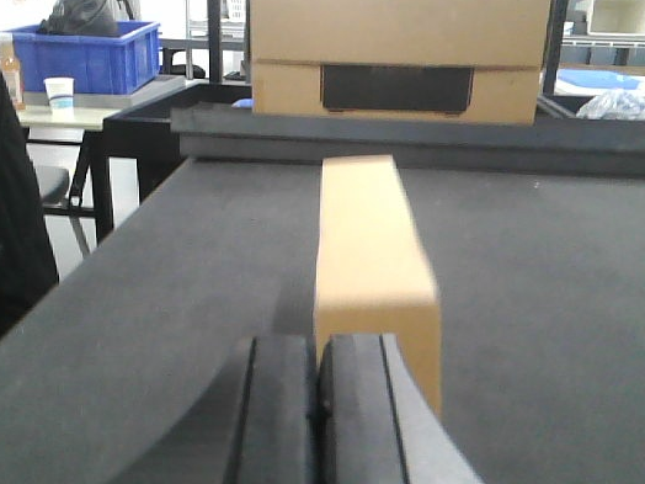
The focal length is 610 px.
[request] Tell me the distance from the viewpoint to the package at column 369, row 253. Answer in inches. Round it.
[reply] 12
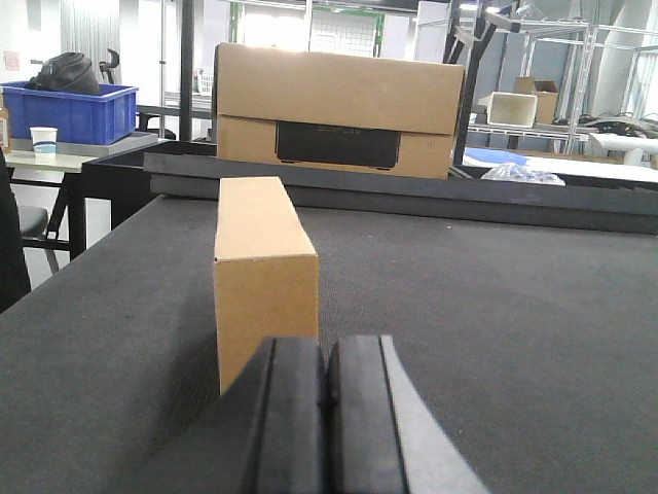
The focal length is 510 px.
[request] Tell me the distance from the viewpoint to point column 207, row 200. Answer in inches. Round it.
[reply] 39
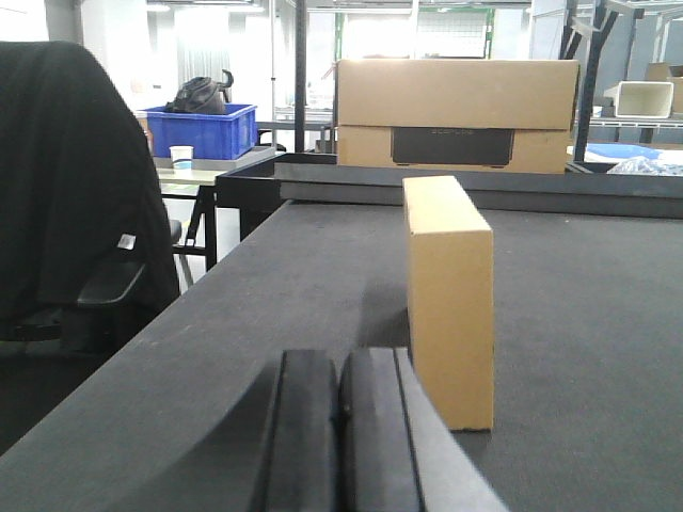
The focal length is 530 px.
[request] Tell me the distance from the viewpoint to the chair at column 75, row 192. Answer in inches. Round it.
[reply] 43
